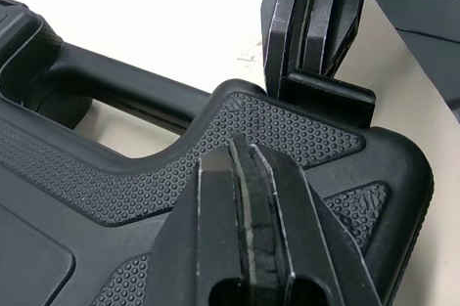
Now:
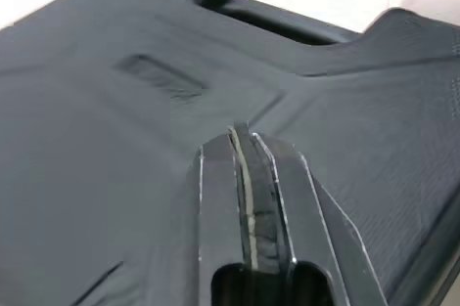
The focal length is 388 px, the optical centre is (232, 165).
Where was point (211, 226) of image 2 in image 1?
moved
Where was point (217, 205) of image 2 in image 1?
moved
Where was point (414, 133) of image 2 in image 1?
hidden
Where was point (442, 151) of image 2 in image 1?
hidden
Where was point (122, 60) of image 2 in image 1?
out of view
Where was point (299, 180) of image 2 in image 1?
on the gripper
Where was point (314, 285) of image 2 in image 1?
on the gripper
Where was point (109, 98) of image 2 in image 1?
out of view
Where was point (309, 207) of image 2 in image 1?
on the gripper
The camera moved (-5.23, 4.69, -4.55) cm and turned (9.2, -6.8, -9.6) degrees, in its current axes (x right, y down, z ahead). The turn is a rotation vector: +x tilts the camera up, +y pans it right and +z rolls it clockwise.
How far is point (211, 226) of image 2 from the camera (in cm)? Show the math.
In image 1: it moved, so can't triangulate
Estimated depth ≈ 6.0 cm
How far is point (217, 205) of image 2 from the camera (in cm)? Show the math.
In image 1: it moved, so can't triangulate
Estimated depth ≈ 6.3 cm
